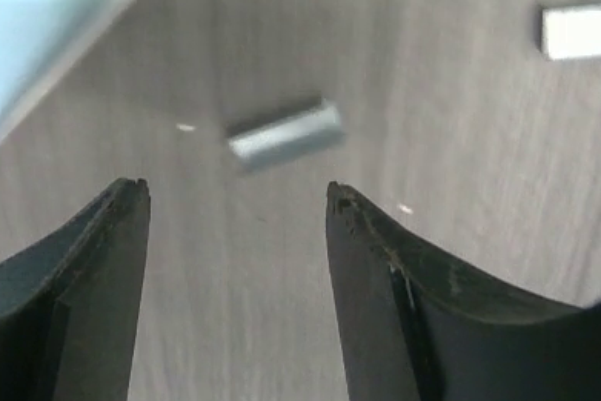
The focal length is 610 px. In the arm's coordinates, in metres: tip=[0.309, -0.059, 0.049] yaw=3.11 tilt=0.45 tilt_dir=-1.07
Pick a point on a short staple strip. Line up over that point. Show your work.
Short staple strip: at (285, 132)
Where the gripper would land: (267, 121)
Error right in the picture ≈ 0.006 m
Error up in the picture ≈ -0.003 m
Picture right, in the arm's axes = (cos(yaw), sin(yaw)) = (cos(3.11), sin(3.11)) = (-1.000, 0.032)
Picture up, in the arm's axes = (-sin(yaw), cos(yaw)) = (-0.032, -1.000)
Move = error right × picture right + error up × picture up = 0.006 × (-1.000, 0.032) + (-0.003) × (-0.032, -1.000) = (-0.006, 0.003) m
Target = tip + move = (0.309, -0.059) + (-0.006, 0.003) = (0.303, -0.056) m
Length of the move = √((-0.006)² + 0.003²) = 0.007 m
Lined up before the move (within 0.02 m)? 0.007 < 0.02, so yes
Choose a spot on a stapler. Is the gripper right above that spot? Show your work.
Stapler: at (9, 48)
Where the gripper would land: (267, 121)
Error right in the picture ≈ -0.044 m
Error up in the picture ≈ 0.041 m
Picture right, in the arm's axes = (cos(yaw), sin(yaw)) = (cos(3.11), sin(3.11)) = (-1.000, 0.032)
Picture up, in the arm's axes = (-sin(yaw), cos(yaw)) = (-0.032, -1.000)
Move = error right × picture right + error up × picture up = -0.044 × (-1.000, 0.032) + 0.041 × (-0.032, -1.000) = (0.043, -0.042) m
Target = tip + move = (0.309, -0.059) + (0.043, -0.042) = (0.352, -0.101) m
Length of the move = √(0.043² + (-0.042)²) = 0.060 m
Lined up (within 0.02 m)? 0.060 ≥ 0.02, so no
